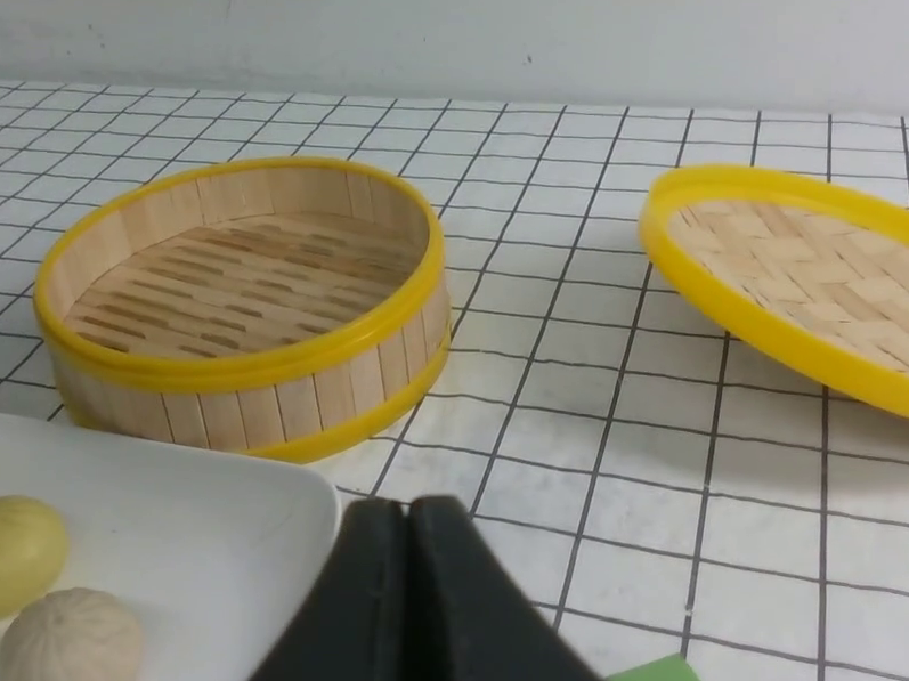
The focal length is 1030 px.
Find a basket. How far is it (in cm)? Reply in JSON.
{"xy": [244, 301], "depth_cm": 57.0}
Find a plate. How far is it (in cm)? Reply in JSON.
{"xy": [204, 526], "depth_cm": 45.8}
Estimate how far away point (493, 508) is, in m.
0.463
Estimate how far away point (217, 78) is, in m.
0.911
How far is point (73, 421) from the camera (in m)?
0.544
